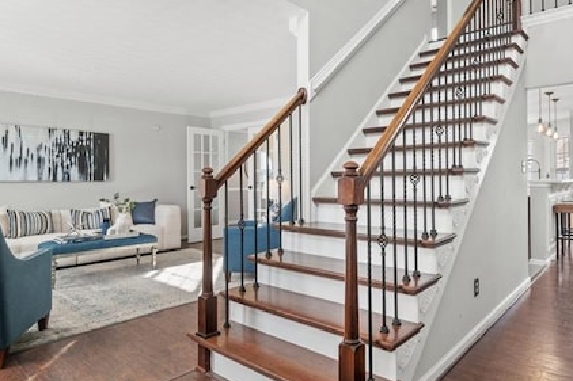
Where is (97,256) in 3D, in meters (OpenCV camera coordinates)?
(-2.52, 0.89, 5.60)

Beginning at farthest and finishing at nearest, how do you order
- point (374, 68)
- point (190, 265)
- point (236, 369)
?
1. point (190, 265)
2. point (374, 68)
3. point (236, 369)

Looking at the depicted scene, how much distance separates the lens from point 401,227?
2.53 metres

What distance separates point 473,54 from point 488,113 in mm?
955

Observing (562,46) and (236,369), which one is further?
(562,46)

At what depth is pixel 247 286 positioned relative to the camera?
109 inches

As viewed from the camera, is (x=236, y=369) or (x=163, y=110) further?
(x=163, y=110)

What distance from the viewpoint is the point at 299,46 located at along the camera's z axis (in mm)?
3144

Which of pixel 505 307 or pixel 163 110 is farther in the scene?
pixel 163 110

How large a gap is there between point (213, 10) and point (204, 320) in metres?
2.39

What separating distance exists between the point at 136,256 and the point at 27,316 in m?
2.85

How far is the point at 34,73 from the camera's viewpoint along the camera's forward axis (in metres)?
5.19

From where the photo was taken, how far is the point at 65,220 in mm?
6008

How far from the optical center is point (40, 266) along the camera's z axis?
3070mm

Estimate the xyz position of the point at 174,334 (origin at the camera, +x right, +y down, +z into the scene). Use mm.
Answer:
(-833, 1095, 3111)

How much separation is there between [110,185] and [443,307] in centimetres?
599

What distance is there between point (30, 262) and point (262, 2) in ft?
8.29

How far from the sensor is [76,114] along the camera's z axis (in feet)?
20.9

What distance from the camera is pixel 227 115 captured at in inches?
304

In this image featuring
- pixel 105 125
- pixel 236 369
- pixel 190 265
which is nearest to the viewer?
pixel 236 369

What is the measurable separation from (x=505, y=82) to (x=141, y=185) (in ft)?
19.7

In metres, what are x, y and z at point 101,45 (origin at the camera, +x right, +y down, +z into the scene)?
(-1.83, -1.47, 4.07)

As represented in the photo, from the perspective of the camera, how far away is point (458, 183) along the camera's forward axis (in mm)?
2468
